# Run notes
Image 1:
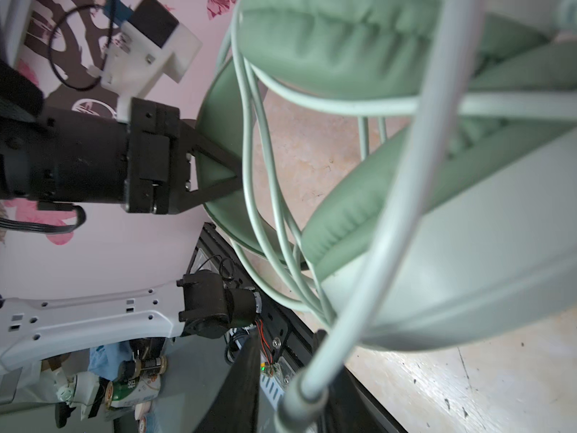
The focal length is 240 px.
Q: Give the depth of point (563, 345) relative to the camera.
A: 8.2 inches
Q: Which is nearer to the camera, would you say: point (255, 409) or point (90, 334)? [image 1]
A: Point (255, 409)
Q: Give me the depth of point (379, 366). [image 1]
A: 11.9 inches
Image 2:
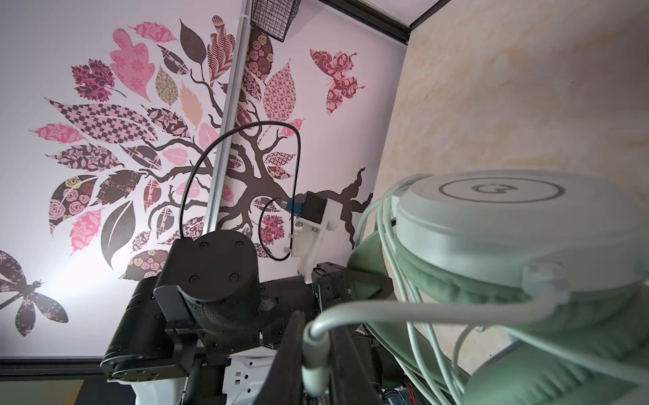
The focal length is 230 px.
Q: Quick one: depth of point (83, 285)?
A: 21.8 inches
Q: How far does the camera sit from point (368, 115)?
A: 28.4 inches
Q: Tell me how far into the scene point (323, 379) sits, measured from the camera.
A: 2.8 inches
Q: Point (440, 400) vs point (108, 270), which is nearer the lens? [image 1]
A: Point (440, 400)
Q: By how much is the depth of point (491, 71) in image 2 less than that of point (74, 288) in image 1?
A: 6.2 inches
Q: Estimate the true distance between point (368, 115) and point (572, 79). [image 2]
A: 18.4 inches
